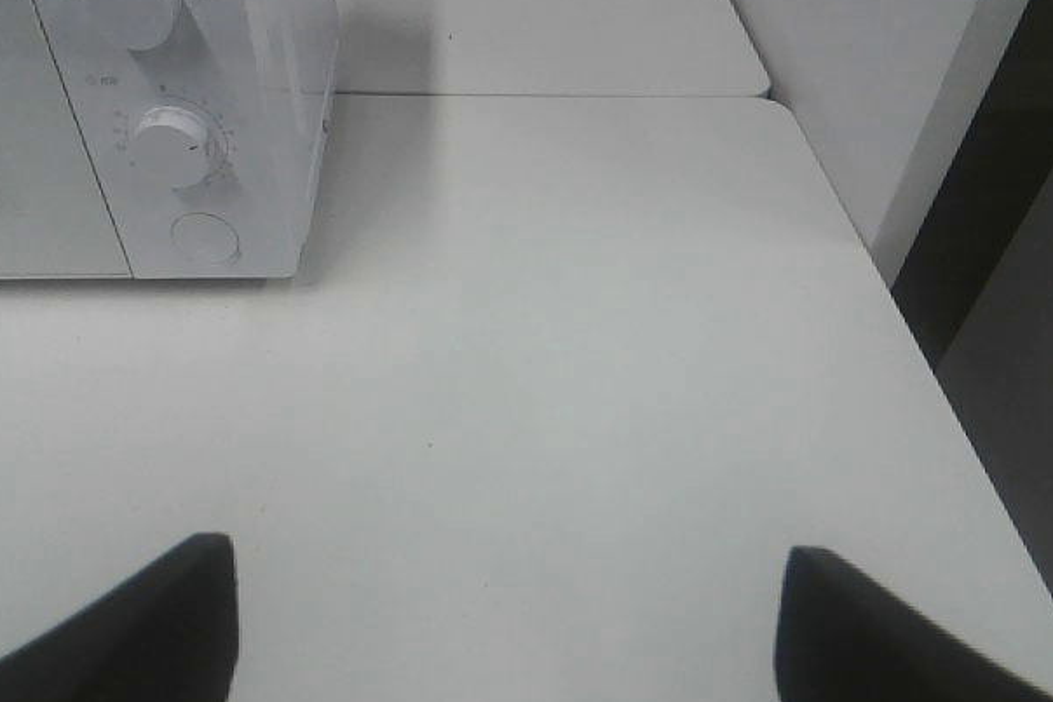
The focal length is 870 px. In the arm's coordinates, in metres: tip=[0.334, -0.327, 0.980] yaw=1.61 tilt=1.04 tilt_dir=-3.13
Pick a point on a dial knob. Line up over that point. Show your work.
Dial knob: pixel (136, 18)
Where the gripper would land: below the picture
Gap right in the picture ≈ -0.158 m
Gap up in the picture ≈ 0.311 m
Picture right, in the arm's axes = (cos(yaw), sin(yaw)) = (cos(1.61), sin(1.61)) = (-0.039, 0.999)
Picture up, in the arm's axes = (-sin(yaw), cos(yaw)) = (-0.999, -0.039)
Move = gap right × picture right + gap up × picture up = -0.158 × (-0.039, 0.999) + 0.311 × (-0.999, -0.039) = (-0.305, -0.170) m
Goal = tip + move = (0.334, -0.327) + (-0.305, -0.170) = (0.029, -0.497) m
Length of the move = √((-0.305)² + (-0.170)²) = 0.349 m
Lined up to begin with (within 0.02 m)? 0.349 ≥ 0.02, so no
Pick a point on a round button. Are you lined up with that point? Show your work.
Round button: pixel (206, 239)
Where the gripper would land: below the picture
Gap right in the picture ≈ -0.157 m
Gap up in the picture ≈ 0.314 m
Picture right, in the arm's axes = (cos(yaw), sin(yaw)) = (cos(1.61), sin(1.61)) = (-0.039, 0.999)
Picture up, in the arm's axes = (-sin(yaw), cos(yaw)) = (-0.999, -0.039)
Move = gap right × picture right + gap up × picture up = -0.157 × (-0.039, 0.999) + 0.314 × (-0.999, -0.039) = (-0.308, -0.169) m
Goal = tip + move = (0.334, -0.327) + (-0.308, -0.169) = (0.026, -0.496) m
Length of the move = √((-0.308)² + (-0.169)²) = 0.351 m
Lined up (within 0.02 m)? 0.351 ≥ 0.02, so no
